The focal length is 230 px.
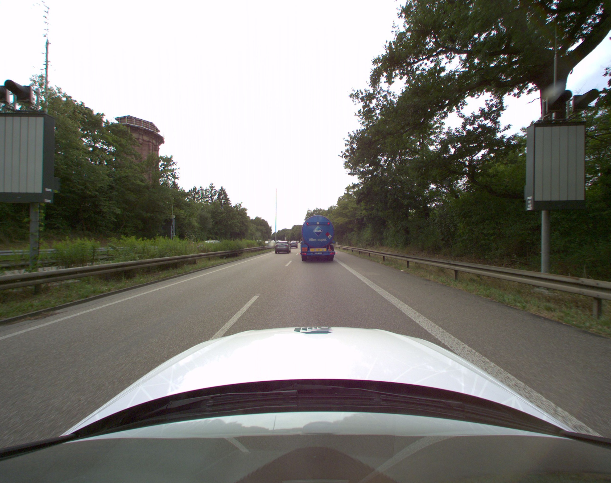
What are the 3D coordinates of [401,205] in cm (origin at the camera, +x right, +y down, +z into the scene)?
(767, -285, 1905)

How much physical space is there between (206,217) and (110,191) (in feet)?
81.1

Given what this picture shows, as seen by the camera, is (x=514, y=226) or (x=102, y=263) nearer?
(x=102, y=263)

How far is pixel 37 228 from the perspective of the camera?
21.6 metres

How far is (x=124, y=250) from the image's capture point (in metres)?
9.58

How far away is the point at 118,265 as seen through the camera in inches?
312

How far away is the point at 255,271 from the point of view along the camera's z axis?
467 inches

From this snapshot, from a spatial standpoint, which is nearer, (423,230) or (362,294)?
(362,294)

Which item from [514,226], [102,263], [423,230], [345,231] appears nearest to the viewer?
[102,263]

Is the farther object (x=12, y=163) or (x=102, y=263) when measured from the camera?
(x=102, y=263)

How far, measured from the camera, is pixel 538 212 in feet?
28.3

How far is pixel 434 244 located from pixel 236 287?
1417 centimetres

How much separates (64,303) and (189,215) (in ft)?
135

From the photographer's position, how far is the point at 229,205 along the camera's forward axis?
67.3m

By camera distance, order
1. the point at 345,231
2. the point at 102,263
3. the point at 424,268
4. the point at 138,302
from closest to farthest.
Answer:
the point at 138,302 → the point at 102,263 → the point at 424,268 → the point at 345,231

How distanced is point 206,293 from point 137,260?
4168 millimetres

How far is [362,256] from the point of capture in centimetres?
2173

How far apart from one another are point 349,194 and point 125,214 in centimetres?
3837

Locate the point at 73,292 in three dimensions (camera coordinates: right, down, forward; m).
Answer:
(-6.67, 1.46, 6.44)

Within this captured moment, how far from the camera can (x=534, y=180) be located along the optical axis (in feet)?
20.8

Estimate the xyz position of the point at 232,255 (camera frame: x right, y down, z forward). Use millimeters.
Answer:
(-6962, 1369, 20450)

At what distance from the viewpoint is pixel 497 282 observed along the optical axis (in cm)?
722

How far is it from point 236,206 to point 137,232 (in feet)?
151
